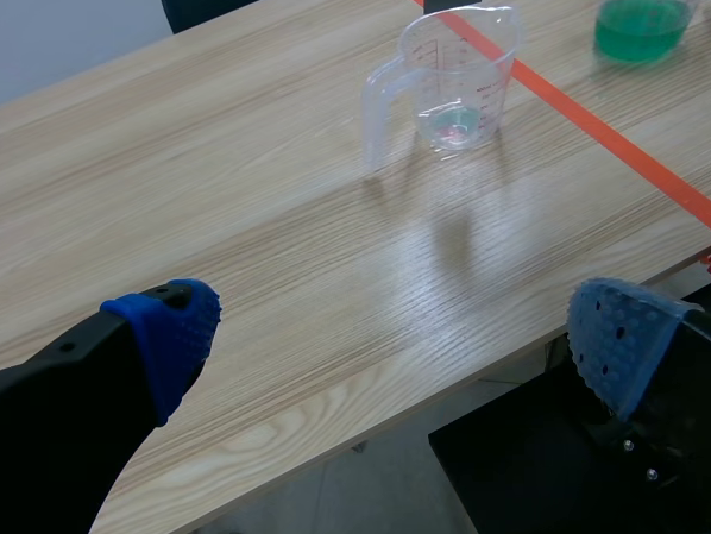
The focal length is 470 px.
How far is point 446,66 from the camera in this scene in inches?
16.30

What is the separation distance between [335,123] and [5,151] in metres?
0.384

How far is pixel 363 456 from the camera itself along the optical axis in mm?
960

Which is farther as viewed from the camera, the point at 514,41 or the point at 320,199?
the point at 320,199

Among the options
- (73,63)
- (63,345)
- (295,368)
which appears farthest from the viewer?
(73,63)

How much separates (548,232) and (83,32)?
0.861 m

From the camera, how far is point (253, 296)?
35.6cm

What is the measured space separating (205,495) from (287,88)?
1.326 feet

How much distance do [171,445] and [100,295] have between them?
15.5cm

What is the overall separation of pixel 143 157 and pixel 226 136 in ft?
0.292

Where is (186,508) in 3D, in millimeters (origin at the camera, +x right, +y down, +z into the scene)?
(-102, 145, 274)

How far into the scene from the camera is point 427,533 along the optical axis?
2.813 ft

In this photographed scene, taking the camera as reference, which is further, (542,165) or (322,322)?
(542,165)

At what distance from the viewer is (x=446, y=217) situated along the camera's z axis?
1.214ft

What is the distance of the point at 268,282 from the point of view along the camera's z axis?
1.189ft

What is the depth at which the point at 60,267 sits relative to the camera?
0.410 m

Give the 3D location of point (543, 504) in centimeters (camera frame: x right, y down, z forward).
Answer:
(18.1, 22.8, 43.7)

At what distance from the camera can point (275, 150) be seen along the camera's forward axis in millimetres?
452

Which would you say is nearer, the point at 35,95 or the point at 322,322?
the point at 322,322

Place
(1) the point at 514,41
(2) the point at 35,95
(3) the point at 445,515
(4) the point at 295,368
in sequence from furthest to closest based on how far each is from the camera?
(3) the point at 445,515
(2) the point at 35,95
(1) the point at 514,41
(4) the point at 295,368

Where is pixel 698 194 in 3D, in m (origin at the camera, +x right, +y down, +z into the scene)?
(0.253, -0.054, 0.342)

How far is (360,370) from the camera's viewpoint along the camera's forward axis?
1.009ft

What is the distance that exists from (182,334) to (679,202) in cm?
37.2
